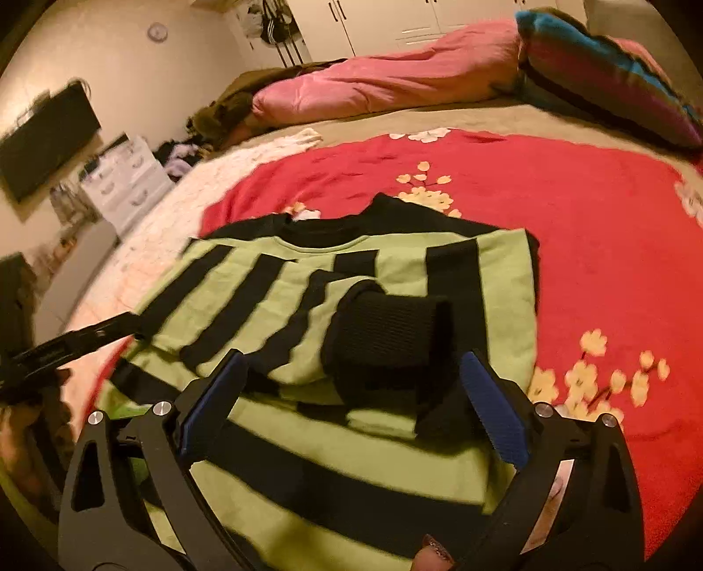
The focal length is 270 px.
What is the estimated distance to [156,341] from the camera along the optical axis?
8.90 inches

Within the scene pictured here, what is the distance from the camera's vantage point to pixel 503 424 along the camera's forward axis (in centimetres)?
6.8

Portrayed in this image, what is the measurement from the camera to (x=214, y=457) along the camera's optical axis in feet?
0.486

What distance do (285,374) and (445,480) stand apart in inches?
4.36

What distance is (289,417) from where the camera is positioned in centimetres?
16.3

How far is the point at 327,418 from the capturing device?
0.156 metres

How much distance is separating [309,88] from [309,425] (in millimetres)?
874

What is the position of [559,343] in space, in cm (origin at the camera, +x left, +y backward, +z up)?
(-14.5, -14.3, -4.4)

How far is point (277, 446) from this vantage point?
14.9 centimetres

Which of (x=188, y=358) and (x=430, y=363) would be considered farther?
(x=188, y=358)

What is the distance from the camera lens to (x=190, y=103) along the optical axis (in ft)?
5.794

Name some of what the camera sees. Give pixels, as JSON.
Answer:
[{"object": "striped pillow", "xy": [606, 75]}]

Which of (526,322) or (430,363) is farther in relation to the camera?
(526,322)

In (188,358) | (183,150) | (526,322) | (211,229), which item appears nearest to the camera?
(526,322)

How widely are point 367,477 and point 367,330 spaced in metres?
0.086

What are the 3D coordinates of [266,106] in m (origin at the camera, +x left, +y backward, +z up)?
(0.303, -0.795, 0.621)

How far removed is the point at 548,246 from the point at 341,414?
0.219m

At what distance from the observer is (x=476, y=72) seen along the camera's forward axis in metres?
0.455
